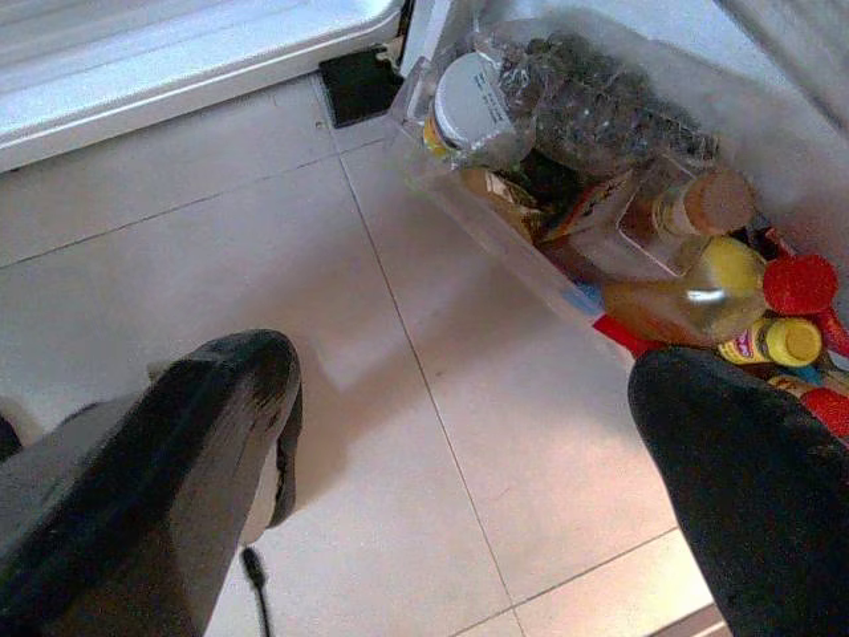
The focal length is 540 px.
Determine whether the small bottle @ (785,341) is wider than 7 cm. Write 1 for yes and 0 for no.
0
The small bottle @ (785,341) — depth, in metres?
Around 0.36 m.
